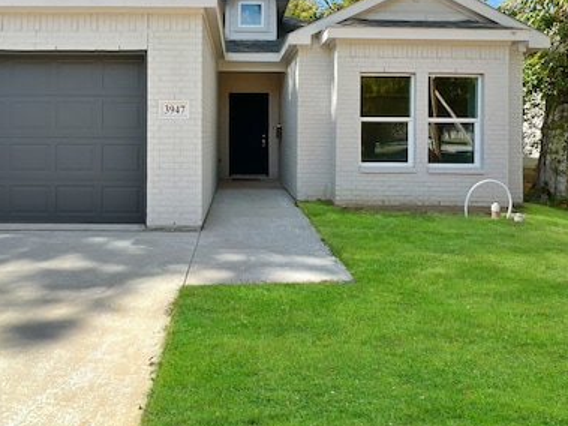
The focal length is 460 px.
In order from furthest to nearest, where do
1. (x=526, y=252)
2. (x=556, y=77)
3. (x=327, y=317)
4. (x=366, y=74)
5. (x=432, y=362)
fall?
1. (x=556, y=77)
2. (x=366, y=74)
3. (x=526, y=252)
4. (x=327, y=317)
5. (x=432, y=362)

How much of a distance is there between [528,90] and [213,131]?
8.26 metres

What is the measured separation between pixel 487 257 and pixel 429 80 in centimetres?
443

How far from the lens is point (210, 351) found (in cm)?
327

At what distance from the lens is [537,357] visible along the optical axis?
3458 mm

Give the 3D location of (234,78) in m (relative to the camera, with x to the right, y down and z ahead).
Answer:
(-1.49, -3.99, 13.28)

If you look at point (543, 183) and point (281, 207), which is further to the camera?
point (543, 183)

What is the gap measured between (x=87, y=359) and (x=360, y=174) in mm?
7027

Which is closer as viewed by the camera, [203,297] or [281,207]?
[203,297]

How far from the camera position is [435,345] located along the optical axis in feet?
11.6

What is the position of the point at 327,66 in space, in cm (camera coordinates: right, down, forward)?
(90, -314, 974)

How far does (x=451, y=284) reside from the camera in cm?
494

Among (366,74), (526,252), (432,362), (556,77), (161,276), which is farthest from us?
(556,77)

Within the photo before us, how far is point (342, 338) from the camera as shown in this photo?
11.8 feet

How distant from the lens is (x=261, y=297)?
14.2ft

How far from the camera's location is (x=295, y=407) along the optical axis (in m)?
2.70

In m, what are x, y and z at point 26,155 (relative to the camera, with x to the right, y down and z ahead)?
(-4.10, -0.91, 6.92)

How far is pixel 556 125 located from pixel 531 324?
9590mm

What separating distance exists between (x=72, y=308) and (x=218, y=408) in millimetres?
2059

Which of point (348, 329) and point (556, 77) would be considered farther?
point (556, 77)

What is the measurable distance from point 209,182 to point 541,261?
5383mm

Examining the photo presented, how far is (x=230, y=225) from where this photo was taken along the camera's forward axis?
24.7 ft

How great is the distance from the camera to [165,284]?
15.4ft
